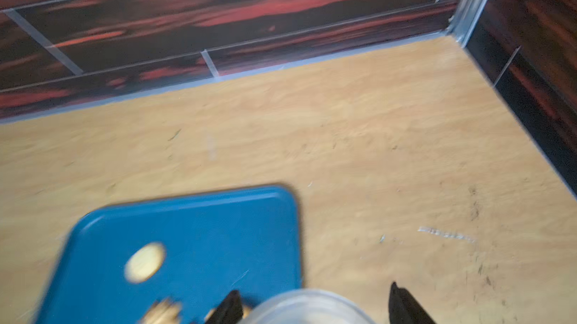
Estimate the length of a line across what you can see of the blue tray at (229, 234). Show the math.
Actual size ≈ 30.9 cm
Edge pixels: (42, 303), (300, 270)
Size in the image = sqrt((300 - 42)^2 + (303 - 270)^2) = 260 px
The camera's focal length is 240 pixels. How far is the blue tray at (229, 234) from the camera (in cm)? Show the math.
Depth = focal length * actual size / size in the image = 240 * 30.9 / 260 = 28.5 cm
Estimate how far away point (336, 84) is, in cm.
42.7
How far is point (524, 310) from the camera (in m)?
0.248
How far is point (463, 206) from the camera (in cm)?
30.5
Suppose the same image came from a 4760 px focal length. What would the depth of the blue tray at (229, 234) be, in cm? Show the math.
Depth = focal length * actual size / size in the image = 4760 * 30.9 / 260 = 565.7 cm
